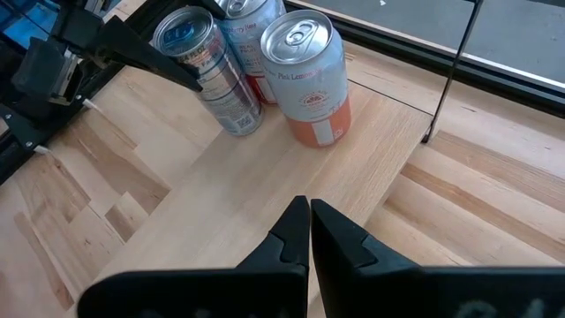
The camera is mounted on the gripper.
**How far off is the spot at pixel (477,152) from whoever took this picture?
Options: 0.184 m | 0.503 m | 0.305 m | 0.831 m**
0.305 m

**Along the viewing direction, how far away is the spot at pixel (361,279)?
Options: 0.214 m | 0.136 m | 0.086 m | 0.055 m**
0.055 m

**camera to the spot at pixel (305,34) distance pls
Options: 0.207 m | 0.292 m**
0.207 m

